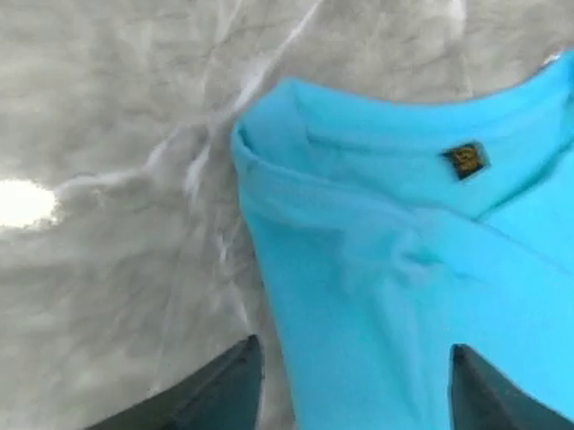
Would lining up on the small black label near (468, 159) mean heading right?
yes
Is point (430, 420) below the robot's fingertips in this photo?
yes
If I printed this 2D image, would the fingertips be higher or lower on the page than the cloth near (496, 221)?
lower
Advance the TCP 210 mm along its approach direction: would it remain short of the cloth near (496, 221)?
no
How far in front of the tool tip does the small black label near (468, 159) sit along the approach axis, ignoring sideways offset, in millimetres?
146
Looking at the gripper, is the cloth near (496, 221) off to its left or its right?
right
